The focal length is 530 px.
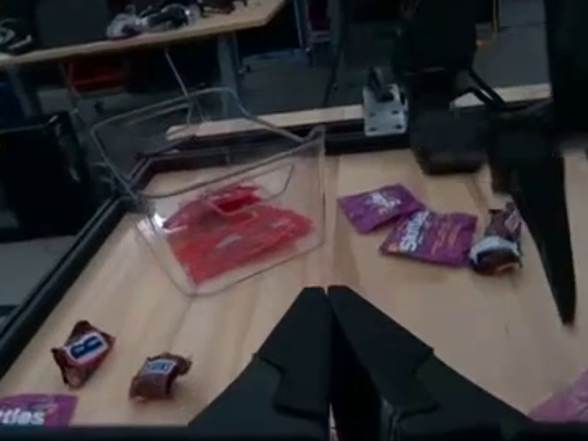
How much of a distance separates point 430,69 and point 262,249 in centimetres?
29.2

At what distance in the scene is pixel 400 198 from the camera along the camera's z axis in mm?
531

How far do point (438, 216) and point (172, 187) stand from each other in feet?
1.089

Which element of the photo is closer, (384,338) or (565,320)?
(384,338)

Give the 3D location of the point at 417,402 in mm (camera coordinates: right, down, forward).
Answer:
(14, 21, 62)

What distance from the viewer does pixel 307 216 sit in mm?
514

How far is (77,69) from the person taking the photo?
132.32 inches

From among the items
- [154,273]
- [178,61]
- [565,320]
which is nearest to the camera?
[565,320]

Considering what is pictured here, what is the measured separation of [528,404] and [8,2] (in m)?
4.087

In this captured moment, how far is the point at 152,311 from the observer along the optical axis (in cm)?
44.2

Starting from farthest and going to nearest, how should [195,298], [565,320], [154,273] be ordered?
[154,273], [195,298], [565,320]

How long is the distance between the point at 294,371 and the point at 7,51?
2877 mm

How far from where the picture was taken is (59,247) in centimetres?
230.4

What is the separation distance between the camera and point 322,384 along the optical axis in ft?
0.221

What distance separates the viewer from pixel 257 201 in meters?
0.536

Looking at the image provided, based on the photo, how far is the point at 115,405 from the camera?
13.93 inches

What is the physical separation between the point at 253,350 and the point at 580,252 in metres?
0.269

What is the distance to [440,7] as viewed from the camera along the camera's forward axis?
56.3cm

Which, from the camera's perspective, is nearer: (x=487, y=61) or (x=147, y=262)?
(x=147, y=262)

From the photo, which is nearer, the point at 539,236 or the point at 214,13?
the point at 539,236

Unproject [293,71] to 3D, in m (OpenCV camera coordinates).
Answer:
(-0.009, -1.063, 3.768)

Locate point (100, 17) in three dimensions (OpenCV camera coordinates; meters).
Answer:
(-0.875, -0.918, 2.341)

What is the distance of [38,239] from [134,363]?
2.278m
